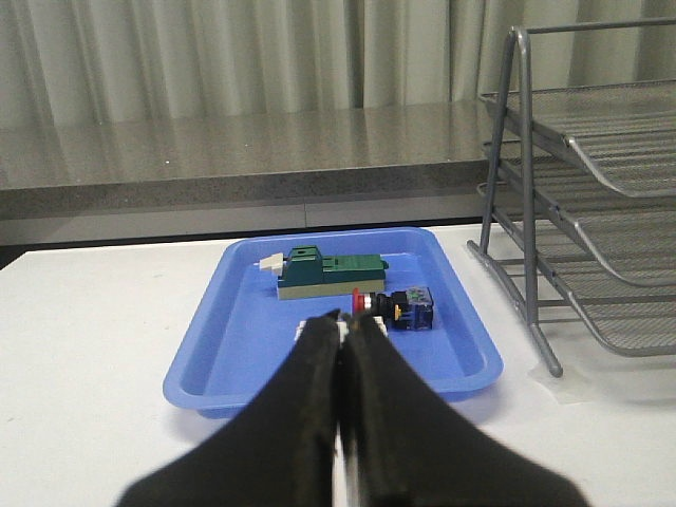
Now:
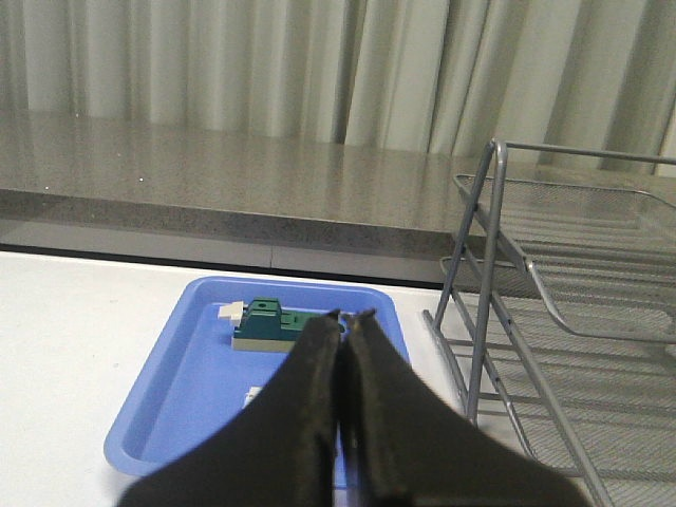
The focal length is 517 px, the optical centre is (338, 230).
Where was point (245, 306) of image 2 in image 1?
[285, 257]
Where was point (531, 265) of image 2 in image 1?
[572, 141]
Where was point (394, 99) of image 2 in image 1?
[407, 51]
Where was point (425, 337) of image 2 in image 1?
[473, 265]
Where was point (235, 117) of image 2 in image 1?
[251, 98]
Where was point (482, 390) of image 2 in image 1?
[540, 297]
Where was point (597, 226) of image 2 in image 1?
[640, 118]
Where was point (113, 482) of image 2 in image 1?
[177, 424]
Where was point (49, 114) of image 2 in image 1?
[74, 126]
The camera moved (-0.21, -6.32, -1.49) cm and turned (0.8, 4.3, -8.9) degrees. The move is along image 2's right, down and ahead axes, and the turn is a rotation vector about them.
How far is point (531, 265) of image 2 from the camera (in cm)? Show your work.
In image 1: (572, 141)
Lens distortion: small
Corrected for the turn = (572, 141) rotated by (-0.8, -4.3, 8.9) degrees = (536, 184)
Parallax in y = 184 − 265 = -81 px
Pixels from centre = 184 − 230 = -46 px
Depth = (focal length × move down − pixels from centre × move ahead) ÷ parallax = (517 × (-6.32) − (-46) × (-1.49)) ÷ (-81) = (-3267.44 − 68.54) ÷ (-81) = -3335.98 ÷ (-81) = 41.2 cm
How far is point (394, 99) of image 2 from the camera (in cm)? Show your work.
In image 1: (407, 51)
Lens distortion: small
Corrected for the turn = (407, 51) rotated by (-0.8, -4.3, 8.9) degrees = (394, 70)
Parallax in y = 70 − 99 = -29 px
Pixels from centre = 70 − 230 = -160 px
Depth = (focal length × move down − pixels from centre × move ahead) ÷ parallax = (517 × (-6.32) − (-160) × (-1.49)) ÷ (-29) = (-3267.44 − 238.4) ÷ (-29) = -3505.84 ÷ (-29) = 120.9 cm
